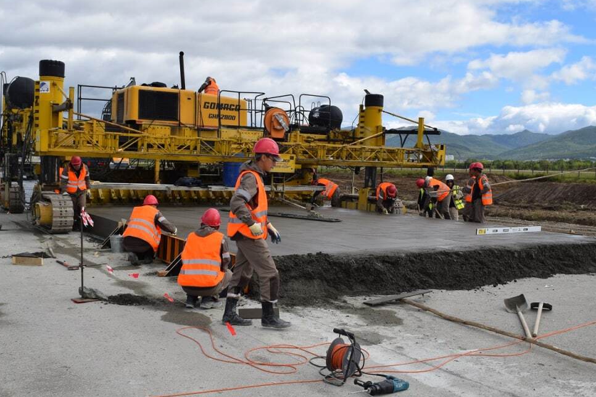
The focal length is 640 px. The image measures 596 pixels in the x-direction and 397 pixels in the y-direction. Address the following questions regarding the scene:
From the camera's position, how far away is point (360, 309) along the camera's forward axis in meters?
7.90

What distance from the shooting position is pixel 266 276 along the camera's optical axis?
6.76 meters

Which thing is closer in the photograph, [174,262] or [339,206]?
[174,262]

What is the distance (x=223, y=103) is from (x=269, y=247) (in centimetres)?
1010

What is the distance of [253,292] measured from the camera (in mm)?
8292

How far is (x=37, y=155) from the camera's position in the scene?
17012mm

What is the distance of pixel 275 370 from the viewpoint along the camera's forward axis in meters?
5.42

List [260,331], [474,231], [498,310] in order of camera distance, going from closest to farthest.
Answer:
[260,331] → [498,310] → [474,231]

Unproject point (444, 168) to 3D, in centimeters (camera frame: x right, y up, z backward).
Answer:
(1671, 336, -7355)

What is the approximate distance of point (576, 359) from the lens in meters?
6.05

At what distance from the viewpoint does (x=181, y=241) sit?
10036mm

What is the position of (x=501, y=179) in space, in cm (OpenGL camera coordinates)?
(1672, 156, -5293)

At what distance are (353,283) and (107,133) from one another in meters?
9.14

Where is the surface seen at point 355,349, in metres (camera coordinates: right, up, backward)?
(0.45, -1.20, -5.08)

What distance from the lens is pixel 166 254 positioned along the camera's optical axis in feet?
34.9

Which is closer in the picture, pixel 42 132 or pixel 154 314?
pixel 154 314

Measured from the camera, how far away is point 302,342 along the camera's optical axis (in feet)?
20.8

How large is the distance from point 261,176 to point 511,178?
48.1 m

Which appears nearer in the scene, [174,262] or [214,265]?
[214,265]

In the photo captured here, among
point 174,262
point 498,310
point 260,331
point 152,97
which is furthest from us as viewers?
point 152,97

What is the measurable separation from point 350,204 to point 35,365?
15.9 metres

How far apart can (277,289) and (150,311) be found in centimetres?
168

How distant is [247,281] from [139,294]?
6.57 ft
